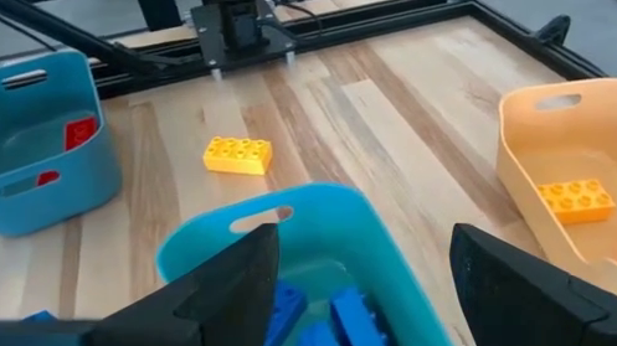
Query: How much approach distance remains between the fingertips and the blue brick at (288, 297) (millimeters)? Just the number.
Result: 144
Query: To center the gripper on the blue brick at (288, 297), go left or right?
Result: left
Query: Tool tip moves 700 mm along its heading. Still short of the yellow block at (241, 156) afterwards? Reply YES or NO.
Result: NO
Query: Sideways, where's the yellow block at (241, 156) compared to the fingertips (millimeters)? Just the number. Positive means right.
Result: -99
